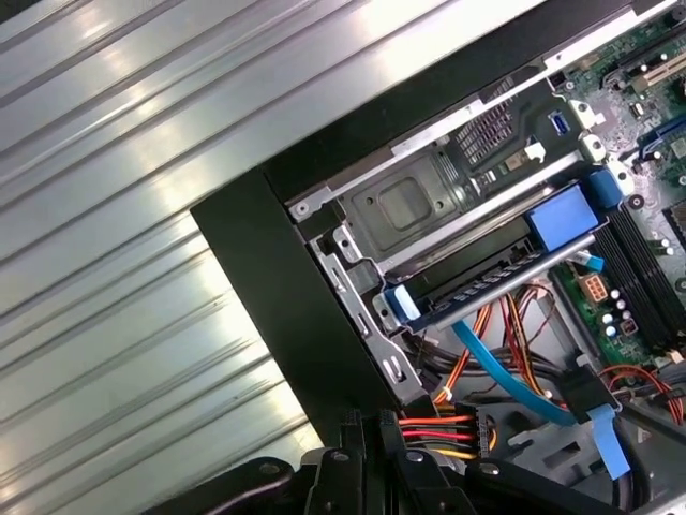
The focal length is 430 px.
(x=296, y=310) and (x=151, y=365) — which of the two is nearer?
(x=296, y=310)

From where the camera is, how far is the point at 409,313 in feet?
0.619

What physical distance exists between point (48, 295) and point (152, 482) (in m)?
0.181

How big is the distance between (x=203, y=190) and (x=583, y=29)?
0.287m

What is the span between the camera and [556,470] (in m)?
0.289

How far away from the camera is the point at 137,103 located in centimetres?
35.5

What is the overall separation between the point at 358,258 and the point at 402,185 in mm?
172

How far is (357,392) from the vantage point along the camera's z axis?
0.180 meters

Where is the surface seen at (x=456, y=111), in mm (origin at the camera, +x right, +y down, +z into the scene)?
(49, -66, 183)

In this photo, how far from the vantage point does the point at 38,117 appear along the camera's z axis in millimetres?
355

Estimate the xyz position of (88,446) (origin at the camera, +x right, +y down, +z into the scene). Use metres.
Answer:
(-0.217, 0.156, 0.357)

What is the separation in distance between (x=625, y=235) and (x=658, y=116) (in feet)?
0.326

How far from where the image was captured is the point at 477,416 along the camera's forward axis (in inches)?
6.77

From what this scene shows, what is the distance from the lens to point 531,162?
24.3 centimetres

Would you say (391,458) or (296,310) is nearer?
(391,458)

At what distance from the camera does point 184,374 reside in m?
0.357

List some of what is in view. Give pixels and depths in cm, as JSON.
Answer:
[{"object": "disk", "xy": [489, 283], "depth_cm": 20.4}]

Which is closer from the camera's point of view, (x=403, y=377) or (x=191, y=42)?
(x=403, y=377)
